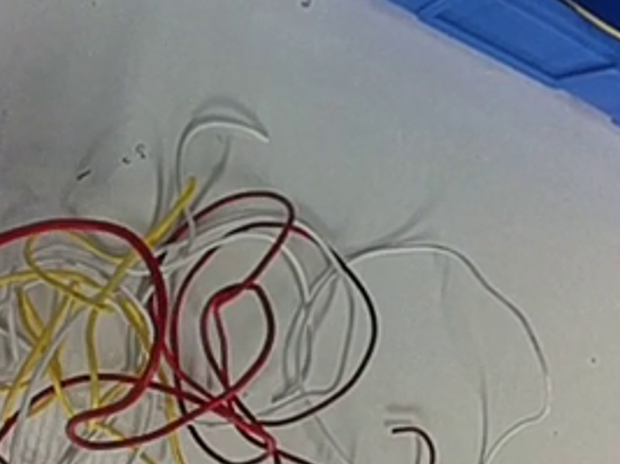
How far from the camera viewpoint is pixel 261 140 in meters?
0.265

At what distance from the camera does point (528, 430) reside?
32.2 centimetres

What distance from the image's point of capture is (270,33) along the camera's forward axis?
0.269m

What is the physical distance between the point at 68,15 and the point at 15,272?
0.268ft

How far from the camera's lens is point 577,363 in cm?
33.9

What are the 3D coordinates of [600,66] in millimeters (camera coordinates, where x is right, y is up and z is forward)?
(110, 61, 280)

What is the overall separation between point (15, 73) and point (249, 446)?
0.142 meters

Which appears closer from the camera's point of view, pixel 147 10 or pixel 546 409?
pixel 147 10

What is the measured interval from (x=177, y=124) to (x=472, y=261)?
13.0 centimetres

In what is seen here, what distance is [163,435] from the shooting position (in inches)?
9.60

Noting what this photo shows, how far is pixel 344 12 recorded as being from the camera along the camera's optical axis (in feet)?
0.934

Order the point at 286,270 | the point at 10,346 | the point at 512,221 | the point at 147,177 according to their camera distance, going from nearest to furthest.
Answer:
the point at 10,346 → the point at 147,177 → the point at 286,270 → the point at 512,221

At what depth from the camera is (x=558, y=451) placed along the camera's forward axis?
33.2 cm

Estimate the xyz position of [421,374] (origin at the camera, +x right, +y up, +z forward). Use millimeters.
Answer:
(42, -54, 295)

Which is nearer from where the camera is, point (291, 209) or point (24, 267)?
point (24, 267)

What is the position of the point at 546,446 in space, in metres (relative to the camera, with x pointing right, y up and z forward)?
(0.103, -0.095, 0.328)

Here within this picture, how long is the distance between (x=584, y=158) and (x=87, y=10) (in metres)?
0.228

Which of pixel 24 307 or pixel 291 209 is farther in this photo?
pixel 291 209

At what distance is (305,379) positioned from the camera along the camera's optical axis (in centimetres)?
27.0

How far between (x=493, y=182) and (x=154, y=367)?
0.157m

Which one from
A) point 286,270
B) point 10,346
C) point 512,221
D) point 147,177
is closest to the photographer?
point 10,346

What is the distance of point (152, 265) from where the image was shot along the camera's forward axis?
24.5 cm

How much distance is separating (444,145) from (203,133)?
0.101 metres
